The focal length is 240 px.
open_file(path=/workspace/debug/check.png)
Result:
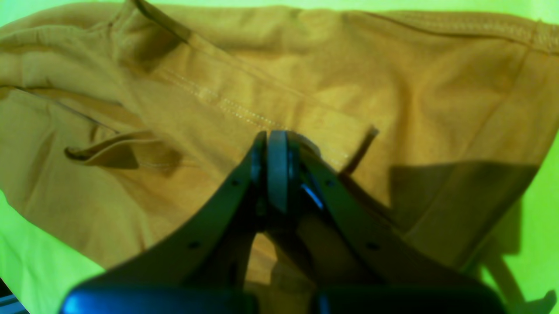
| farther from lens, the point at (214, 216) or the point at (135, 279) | the point at (214, 216) |
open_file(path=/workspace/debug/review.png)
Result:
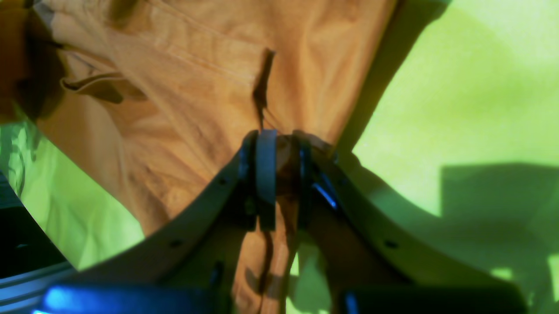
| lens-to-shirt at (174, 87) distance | 0.154 m |
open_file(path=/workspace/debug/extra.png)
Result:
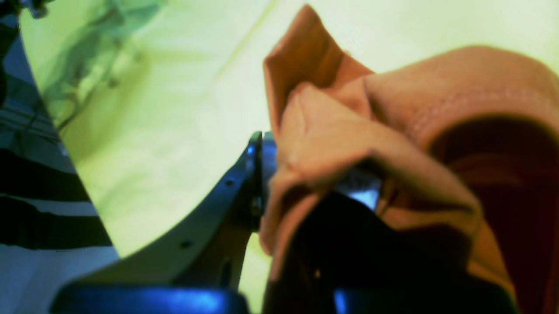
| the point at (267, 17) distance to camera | 0.230 m |
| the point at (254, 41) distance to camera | 0.228 m |
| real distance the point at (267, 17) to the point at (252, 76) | 0.064 m |
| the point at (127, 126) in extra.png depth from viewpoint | 0.251 m |
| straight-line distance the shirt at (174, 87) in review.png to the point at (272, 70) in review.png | 0.067 m |
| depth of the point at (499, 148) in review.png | 0.095 m |
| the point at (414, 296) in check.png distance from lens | 0.037 m |
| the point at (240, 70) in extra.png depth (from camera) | 0.225 m |
